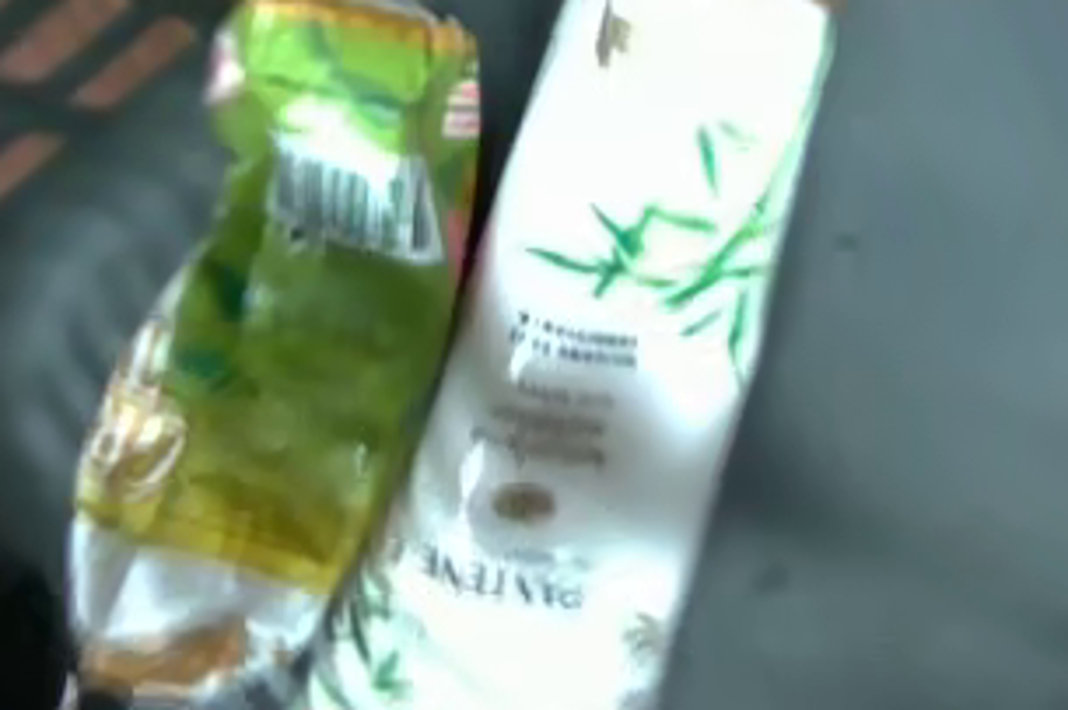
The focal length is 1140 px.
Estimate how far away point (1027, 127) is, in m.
0.239
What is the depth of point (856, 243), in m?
0.241
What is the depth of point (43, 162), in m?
0.236
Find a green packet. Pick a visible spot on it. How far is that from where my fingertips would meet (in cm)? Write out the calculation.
Where the fingertips would meet: pixel (632, 622), depth ≈ 9.5 cm
Green packet: pixel (274, 375), depth ≈ 19.2 cm
Forward = object depth - fingertip depth = 19.2 - 9.5 = 9.7 cm
Right of the fingertips ≈ -6.1 cm
Down from the fingertips ≈ -0.7 cm
Distance = √(forward² + right² + down²) = √(9.7² + (-6.1)² + (-0.7)²) = 11.5 cm
